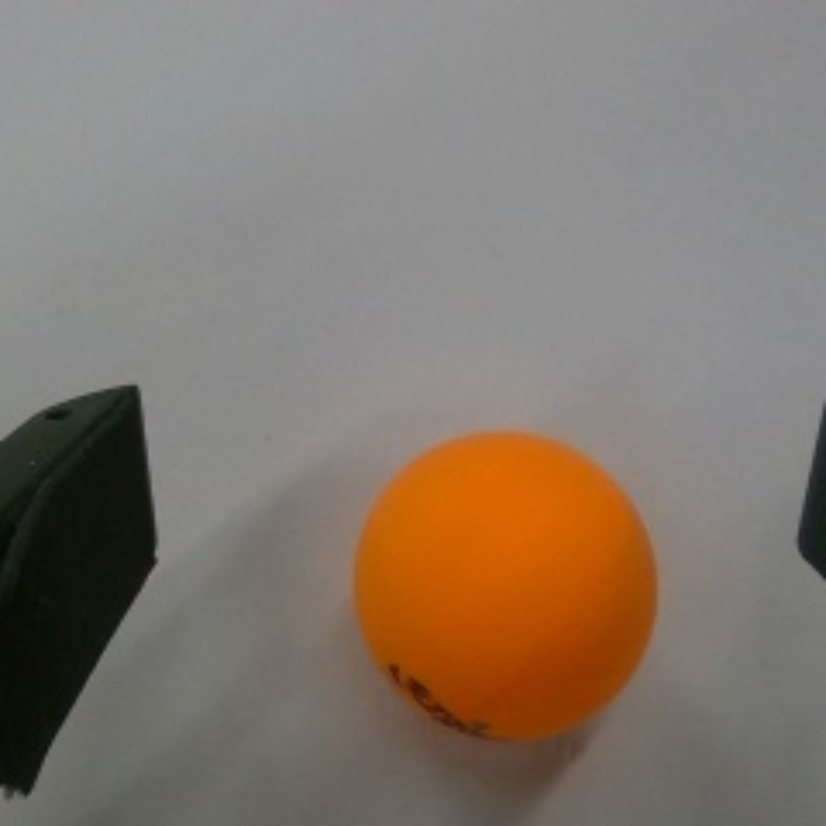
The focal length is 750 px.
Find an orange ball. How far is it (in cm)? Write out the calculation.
Pixel: (507, 583)
Edges: (398, 475), (617, 694)
Size in pixels = sqrt((617 - 398)**2 + (694 - 475)**2) = 310 px
True size ~ 3.8 cm
Depth = focal length * true size / size in pixels = 750 * 3.8 / 310 = 9.2 cm
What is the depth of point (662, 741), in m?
0.112
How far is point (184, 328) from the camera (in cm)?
14.1
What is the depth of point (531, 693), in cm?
8.8
